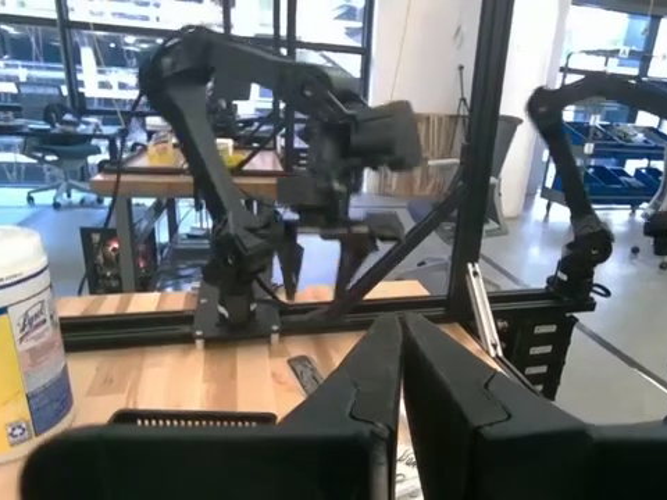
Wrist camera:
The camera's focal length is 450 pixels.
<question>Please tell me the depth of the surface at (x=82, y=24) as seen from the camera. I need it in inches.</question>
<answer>roughly 146.6 in</answer>
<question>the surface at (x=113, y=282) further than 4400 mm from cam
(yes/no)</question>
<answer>no</answer>
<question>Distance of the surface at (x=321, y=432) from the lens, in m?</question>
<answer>roughly 0.035 m</answer>
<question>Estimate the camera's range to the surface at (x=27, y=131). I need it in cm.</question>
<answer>roughly 374.1 cm</answer>
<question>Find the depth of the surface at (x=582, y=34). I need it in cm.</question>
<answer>roughly 438.7 cm</answer>
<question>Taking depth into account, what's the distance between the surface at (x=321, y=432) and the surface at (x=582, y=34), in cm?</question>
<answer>roughly 549.8 cm</answer>
